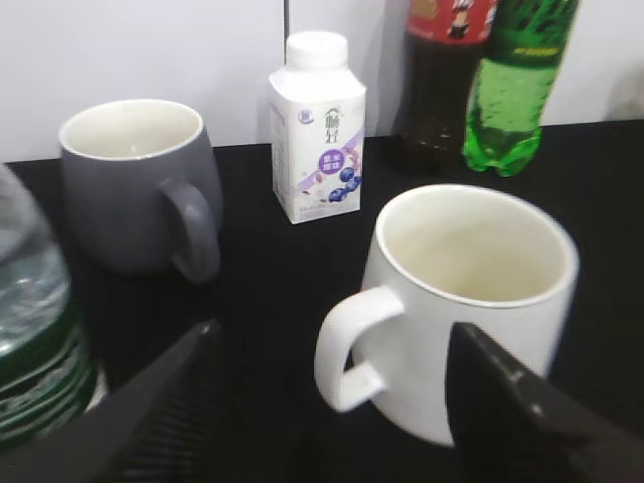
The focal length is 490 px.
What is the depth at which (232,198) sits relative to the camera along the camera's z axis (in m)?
0.37

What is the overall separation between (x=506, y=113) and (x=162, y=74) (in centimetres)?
27.2

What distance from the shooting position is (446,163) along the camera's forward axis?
15.84 inches

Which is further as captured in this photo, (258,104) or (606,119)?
(606,119)

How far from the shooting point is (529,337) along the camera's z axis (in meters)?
0.19

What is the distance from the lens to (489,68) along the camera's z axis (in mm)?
374

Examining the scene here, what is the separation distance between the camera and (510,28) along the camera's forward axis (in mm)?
350

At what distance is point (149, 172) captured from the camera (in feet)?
0.85

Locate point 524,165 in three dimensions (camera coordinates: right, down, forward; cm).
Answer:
(17.3, -5.1, 42.5)

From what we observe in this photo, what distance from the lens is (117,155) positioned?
0.31 m

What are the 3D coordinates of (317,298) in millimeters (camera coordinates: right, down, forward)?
(-3, 43, 288)

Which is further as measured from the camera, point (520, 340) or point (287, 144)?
point (287, 144)

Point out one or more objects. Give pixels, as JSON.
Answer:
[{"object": "water bottle", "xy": [31, 332]}]

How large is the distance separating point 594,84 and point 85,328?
48.8 cm

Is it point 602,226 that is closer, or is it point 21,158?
point 602,226

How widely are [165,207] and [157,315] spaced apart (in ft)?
0.20

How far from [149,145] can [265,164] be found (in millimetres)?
112

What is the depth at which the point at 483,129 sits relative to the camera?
400mm
